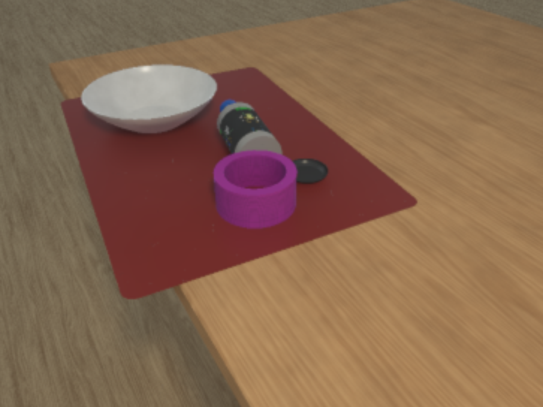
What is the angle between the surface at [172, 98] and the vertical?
55°.
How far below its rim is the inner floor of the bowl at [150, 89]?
51 millimetres.
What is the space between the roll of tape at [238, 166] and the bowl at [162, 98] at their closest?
132 millimetres.
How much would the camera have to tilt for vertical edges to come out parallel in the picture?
37°.
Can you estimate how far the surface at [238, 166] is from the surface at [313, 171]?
112 millimetres.
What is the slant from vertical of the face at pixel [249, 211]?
0°.
